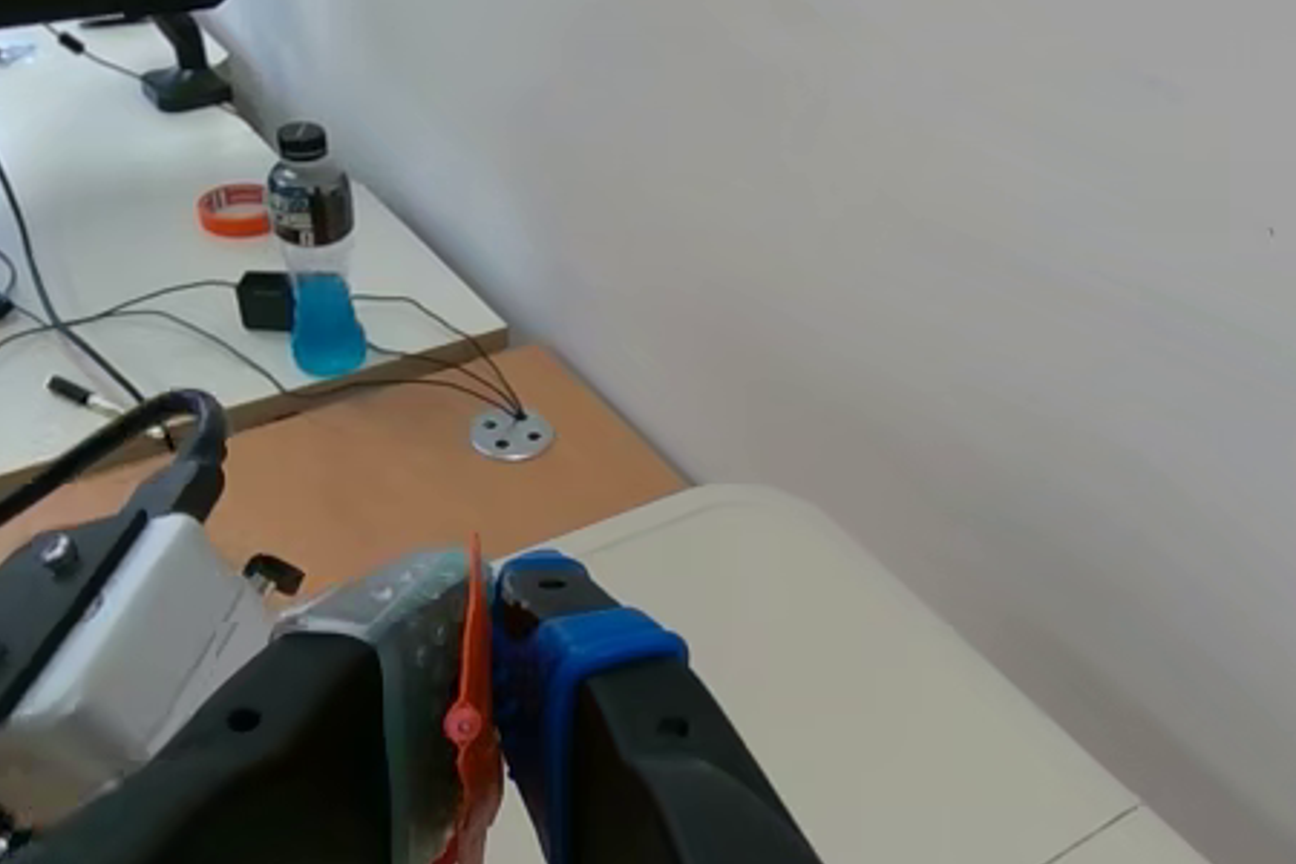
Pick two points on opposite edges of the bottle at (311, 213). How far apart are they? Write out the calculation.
Real span ≈ 22.9 cm
Endpoints: (303, 121), (327, 377)
Span in the image = sqrt((327 - 303)^2 + (377 - 121)^2) = 257 px
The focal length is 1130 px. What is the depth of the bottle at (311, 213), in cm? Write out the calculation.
Distance = focal length * real span / span in the image = 1130 * 22.9 / 257 = 100.7 cm
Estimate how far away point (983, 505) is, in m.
0.721
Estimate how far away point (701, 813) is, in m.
0.080
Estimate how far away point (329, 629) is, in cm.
10.6
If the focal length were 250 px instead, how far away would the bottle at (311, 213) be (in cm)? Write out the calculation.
Distance = focal length * real span / span in the image = 250 * 22.9 / 257 = 22.3 cm
